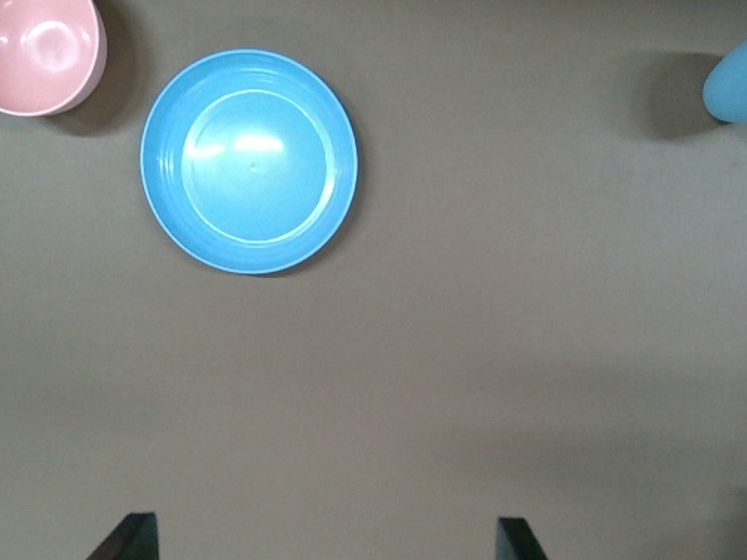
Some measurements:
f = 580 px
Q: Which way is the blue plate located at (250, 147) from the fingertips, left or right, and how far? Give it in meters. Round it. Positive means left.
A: +0.10
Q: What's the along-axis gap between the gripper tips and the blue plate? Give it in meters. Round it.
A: 0.39
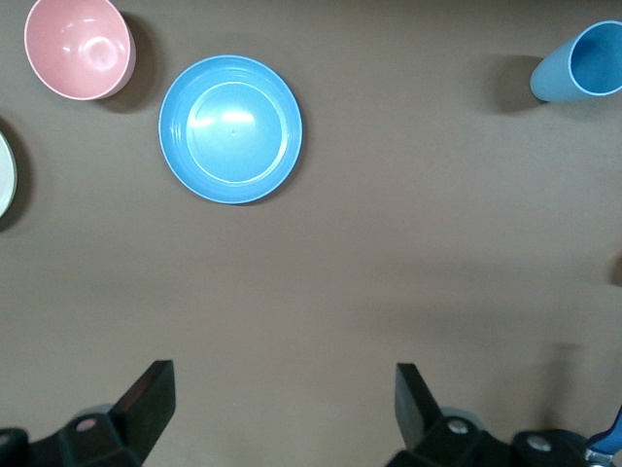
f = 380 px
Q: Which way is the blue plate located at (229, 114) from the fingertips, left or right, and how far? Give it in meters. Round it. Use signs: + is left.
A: +0.10
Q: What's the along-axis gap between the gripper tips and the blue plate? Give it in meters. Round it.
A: 0.39
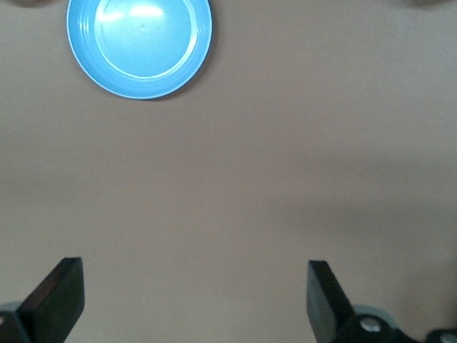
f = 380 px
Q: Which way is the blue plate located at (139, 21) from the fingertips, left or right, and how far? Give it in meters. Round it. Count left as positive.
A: +0.10
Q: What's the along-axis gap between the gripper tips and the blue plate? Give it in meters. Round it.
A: 0.39
